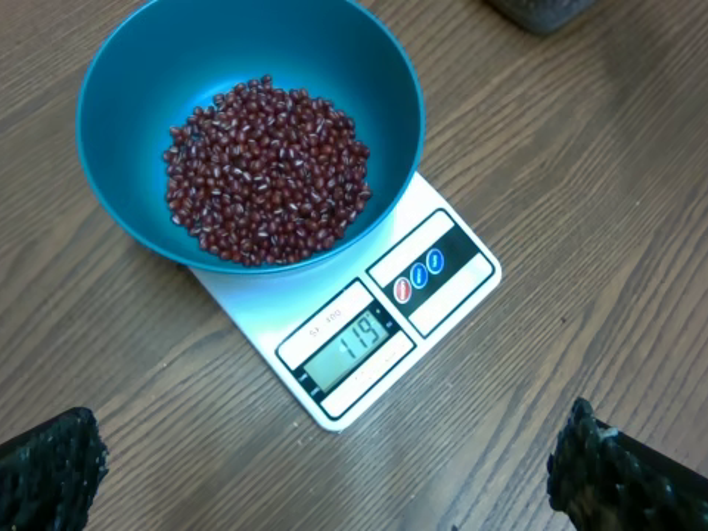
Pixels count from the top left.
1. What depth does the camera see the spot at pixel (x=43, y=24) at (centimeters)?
35.1 cm
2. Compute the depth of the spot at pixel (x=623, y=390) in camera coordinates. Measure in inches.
12.3 in
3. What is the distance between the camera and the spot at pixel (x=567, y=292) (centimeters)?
32.7 cm
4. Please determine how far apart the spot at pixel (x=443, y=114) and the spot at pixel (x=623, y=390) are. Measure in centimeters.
22.5 cm
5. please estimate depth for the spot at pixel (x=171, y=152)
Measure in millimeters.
281 mm
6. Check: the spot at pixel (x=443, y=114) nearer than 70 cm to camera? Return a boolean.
true
